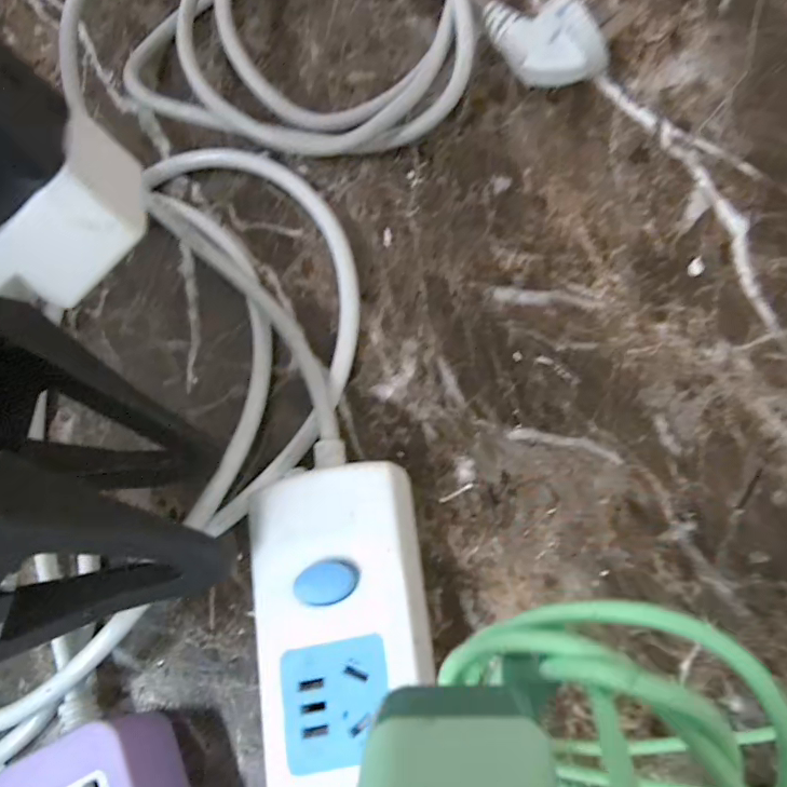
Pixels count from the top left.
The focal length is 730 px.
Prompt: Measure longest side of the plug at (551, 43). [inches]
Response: 1.7 inches

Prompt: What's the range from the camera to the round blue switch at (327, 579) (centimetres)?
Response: 22.8 centimetres

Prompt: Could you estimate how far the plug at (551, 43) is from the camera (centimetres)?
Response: 28.2 centimetres

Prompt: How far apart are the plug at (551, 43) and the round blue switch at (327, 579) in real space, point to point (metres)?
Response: 0.206 metres

